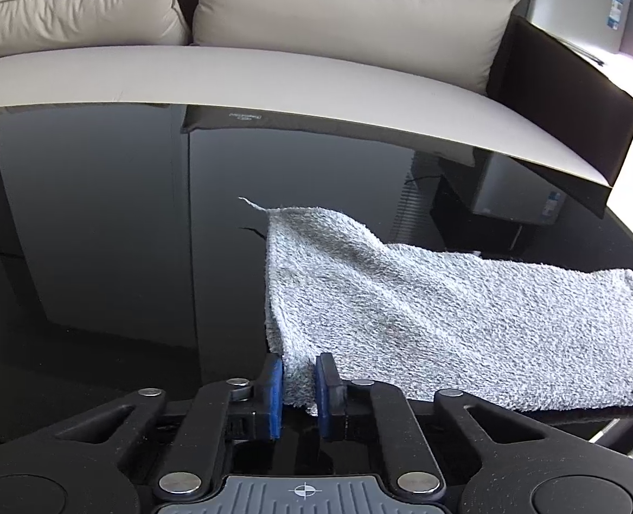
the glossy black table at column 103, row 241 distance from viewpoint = 0.24 metres
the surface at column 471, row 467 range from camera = 0.07 metres
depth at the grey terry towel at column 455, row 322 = 0.21 metres
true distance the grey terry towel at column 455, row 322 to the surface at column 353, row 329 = 0.06 metres
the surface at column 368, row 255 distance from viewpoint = 0.23 metres
